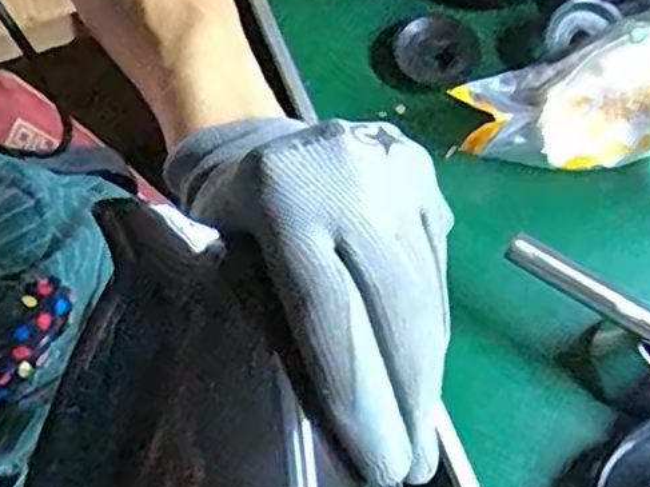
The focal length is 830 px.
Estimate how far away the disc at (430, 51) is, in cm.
59.3
